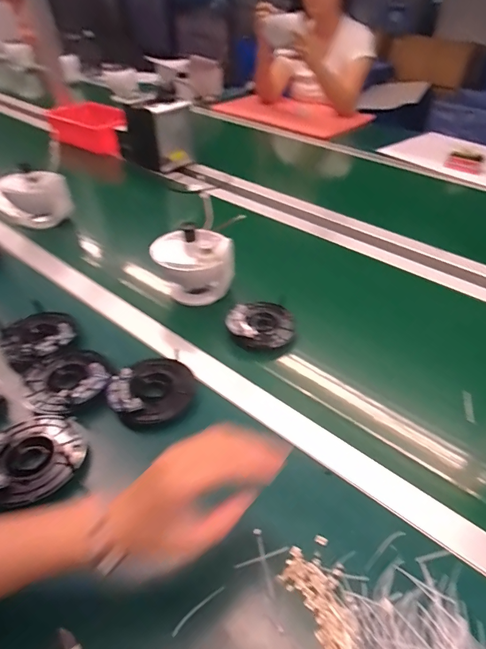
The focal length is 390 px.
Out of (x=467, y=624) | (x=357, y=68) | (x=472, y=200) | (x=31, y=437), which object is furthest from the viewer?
(x=357, y=68)

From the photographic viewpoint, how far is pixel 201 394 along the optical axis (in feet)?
1.57

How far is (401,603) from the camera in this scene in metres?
0.31

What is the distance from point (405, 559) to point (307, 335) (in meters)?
0.75

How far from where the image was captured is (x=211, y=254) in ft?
1.95

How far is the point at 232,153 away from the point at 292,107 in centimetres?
48.0

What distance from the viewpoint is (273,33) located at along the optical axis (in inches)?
53.40

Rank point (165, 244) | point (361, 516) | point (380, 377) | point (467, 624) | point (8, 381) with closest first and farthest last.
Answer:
point (467, 624) → point (361, 516) → point (8, 381) → point (165, 244) → point (380, 377)

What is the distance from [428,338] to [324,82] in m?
1.05

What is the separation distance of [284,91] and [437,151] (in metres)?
0.86

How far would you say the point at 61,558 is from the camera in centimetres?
27.2

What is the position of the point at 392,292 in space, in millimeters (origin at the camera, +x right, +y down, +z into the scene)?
(389, -80, 993)

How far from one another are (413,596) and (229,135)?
4.912 feet

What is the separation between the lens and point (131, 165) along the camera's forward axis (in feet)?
4.03

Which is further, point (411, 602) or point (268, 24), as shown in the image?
point (268, 24)

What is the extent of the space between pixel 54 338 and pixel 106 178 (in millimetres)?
891

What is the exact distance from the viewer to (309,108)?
1.78 metres

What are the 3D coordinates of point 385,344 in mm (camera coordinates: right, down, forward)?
(392, 58, 1044)

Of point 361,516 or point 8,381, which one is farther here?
point 8,381

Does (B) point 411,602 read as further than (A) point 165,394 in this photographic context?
No

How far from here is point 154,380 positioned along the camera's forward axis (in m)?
0.50

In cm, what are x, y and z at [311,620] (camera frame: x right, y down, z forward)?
(5.7, 24.8, 30.3)

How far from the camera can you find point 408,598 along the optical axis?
0.31 metres
